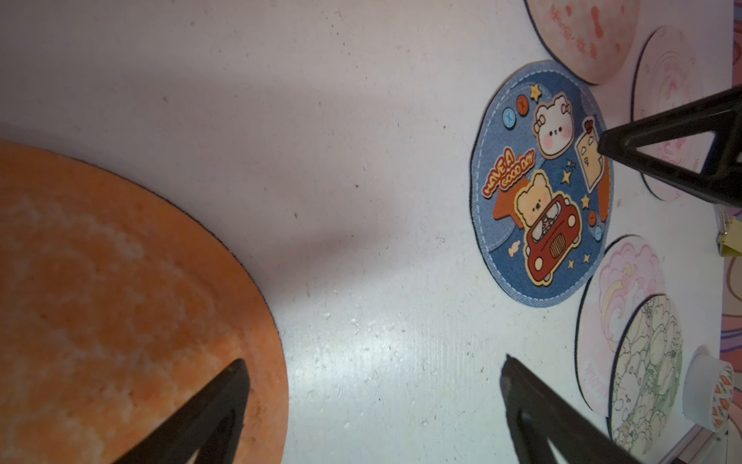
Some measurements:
### wrist cam says up or down from the tool axis for the orange coaster at column 132, row 306? Answer in a sentence.
Camera frame says up.

### By how much should the gripper move forward to bring its tips level with the orange coaster at column 132, row 306, in centimetres? Tell me briefly.
1.5 cm in the pointing direction.

### Based on this wrist cam shot, is the orange coaster at column 132, row 306 left of where the TCP is now? (yes/no)
Yes

